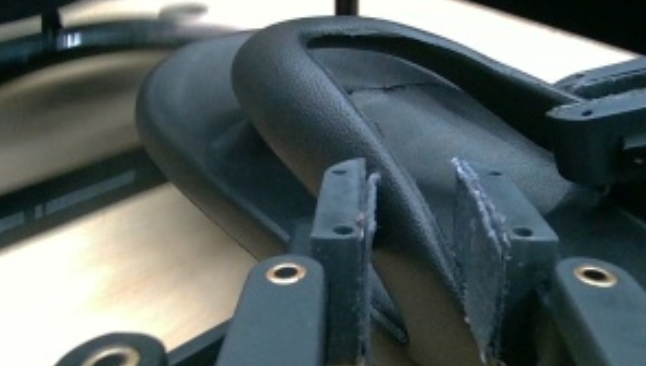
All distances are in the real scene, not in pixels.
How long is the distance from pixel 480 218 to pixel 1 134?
31.5 cm

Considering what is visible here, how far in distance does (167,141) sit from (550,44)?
0.37 metres

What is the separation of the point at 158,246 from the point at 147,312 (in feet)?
0.12

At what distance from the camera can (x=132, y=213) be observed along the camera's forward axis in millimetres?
242

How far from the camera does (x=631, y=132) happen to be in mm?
102

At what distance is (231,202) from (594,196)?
0.398 feet

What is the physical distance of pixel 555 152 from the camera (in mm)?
122

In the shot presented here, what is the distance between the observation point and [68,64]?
0.38 m

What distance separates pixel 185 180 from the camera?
0.17 metres

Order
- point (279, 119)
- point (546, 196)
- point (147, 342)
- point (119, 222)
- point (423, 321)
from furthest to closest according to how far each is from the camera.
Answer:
1. point (119, 222)
2. point (546, 196)
3. point (279, 119)
4. point (423, 321)
5. point (147, 342)

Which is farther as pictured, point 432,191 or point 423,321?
point 432,191

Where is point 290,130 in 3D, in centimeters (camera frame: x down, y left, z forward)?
(-1.4, 0.8, 12.7)

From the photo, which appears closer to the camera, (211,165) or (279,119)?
(279,119)

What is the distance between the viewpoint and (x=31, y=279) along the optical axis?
0.21 metres

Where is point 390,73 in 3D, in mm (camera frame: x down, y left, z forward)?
(-45, -28, 194)

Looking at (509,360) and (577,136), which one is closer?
(509,360)

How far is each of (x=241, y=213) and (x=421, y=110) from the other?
3.22 inches

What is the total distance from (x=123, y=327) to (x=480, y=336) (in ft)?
0.50

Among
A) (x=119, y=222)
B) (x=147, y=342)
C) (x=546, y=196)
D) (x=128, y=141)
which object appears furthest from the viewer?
(x=128, y=141)

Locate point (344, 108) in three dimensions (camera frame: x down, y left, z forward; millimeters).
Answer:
(-19, -6, 123)

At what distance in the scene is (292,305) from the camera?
6.2cm

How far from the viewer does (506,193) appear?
0.09 metres

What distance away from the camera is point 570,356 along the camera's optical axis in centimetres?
6.0
